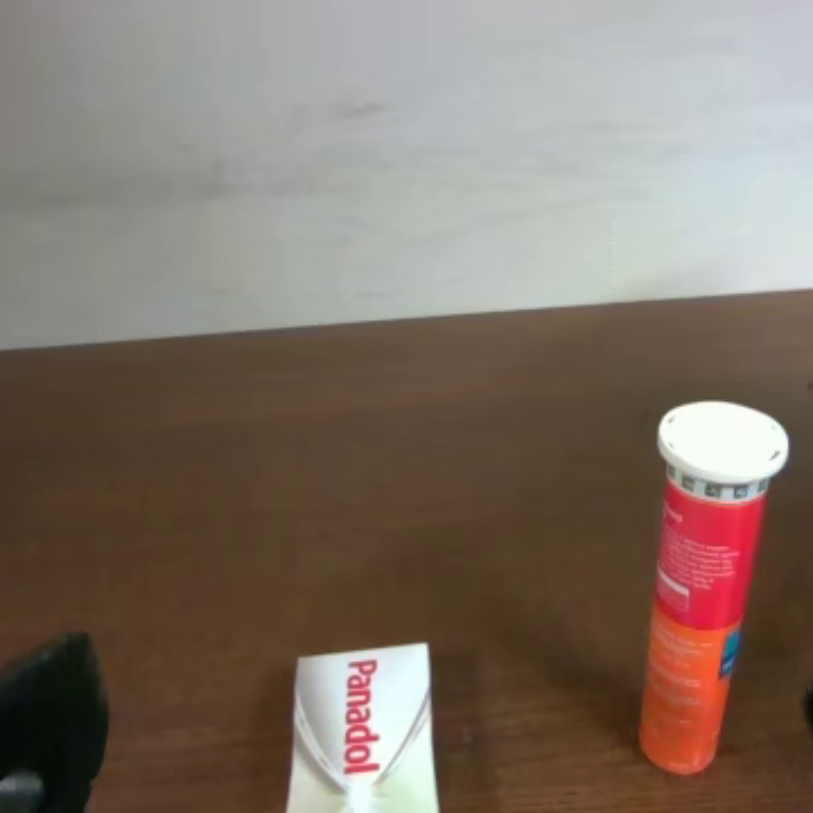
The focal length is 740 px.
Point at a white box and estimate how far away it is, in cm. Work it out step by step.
Location: (360, 689)
Endpoints: (294, 728), (430, 728)
Span in the image = 430 - 294 = 136 px
Actual span ≈ 4.7 cm
Depth = focal length · actual span / span in the image = 740 · 4.7 / 136 = 25.6 cm
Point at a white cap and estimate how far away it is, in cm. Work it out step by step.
Location: (721, 441)
Endpoints: (660, 443), (787, 443)
Span in the image = 787 - 660 = 127 px
Actual span ≈ 3.4 cm
Depth = focal length · actual span / span in the image = 740 · 3.4 / 127 = 19.8 cm
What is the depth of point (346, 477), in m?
0.430
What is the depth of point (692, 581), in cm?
21.4
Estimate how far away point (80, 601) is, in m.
0.352
